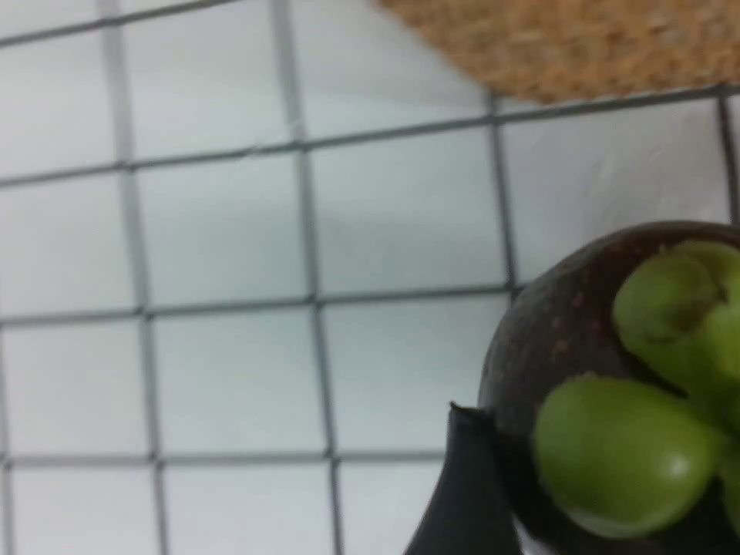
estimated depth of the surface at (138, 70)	18.6 cm
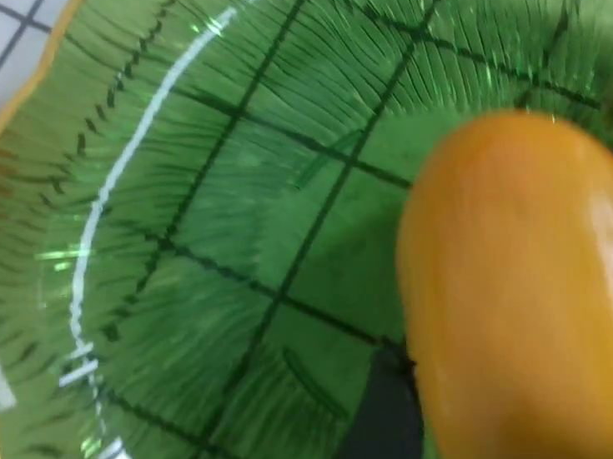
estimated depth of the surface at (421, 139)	23.4 cm
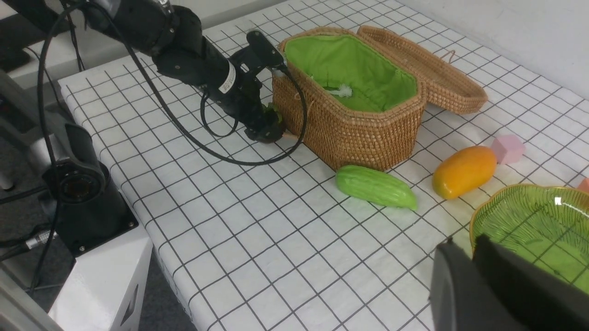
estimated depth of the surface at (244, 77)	59.0 cm
